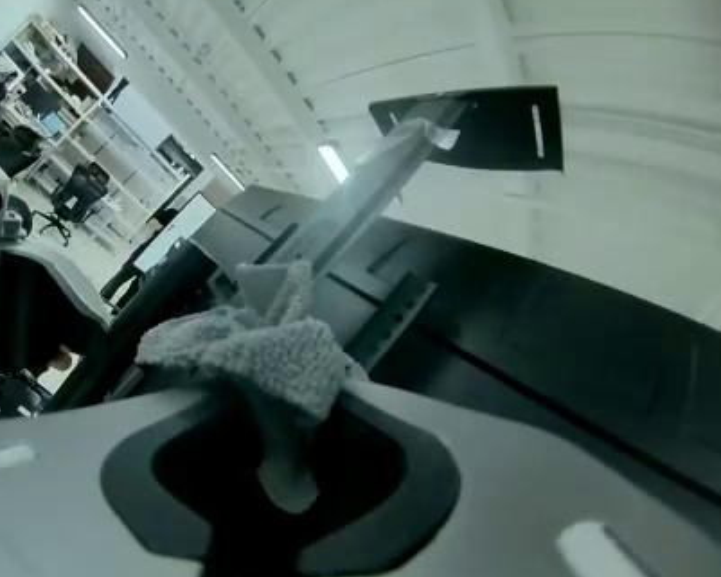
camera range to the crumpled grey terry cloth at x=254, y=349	0.076 m
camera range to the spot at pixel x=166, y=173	3.597 m
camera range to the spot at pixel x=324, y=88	1.764 m
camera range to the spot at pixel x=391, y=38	1.144 m
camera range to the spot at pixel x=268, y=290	0.102 m
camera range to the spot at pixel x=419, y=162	0.237 m
